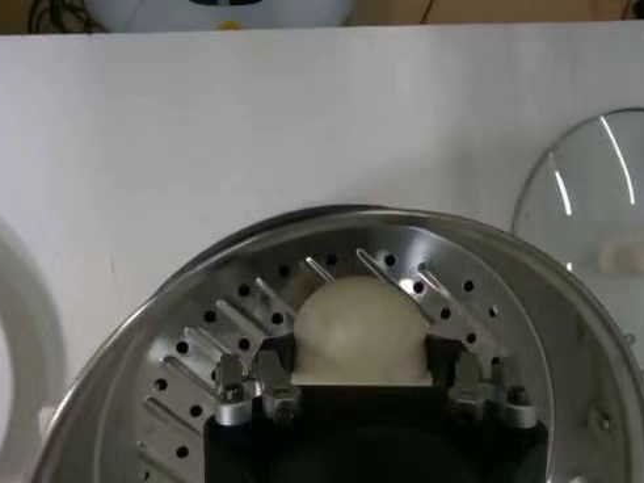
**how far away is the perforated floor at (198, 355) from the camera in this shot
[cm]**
It's 24.0 centimeters away.

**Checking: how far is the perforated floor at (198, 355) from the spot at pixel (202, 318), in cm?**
They're about 2.1 centimeters apart.

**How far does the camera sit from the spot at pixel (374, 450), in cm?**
It's about 12.5 centimeters away.

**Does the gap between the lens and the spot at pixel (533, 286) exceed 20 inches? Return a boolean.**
false

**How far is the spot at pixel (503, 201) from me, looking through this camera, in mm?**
Around 424 millimeters.

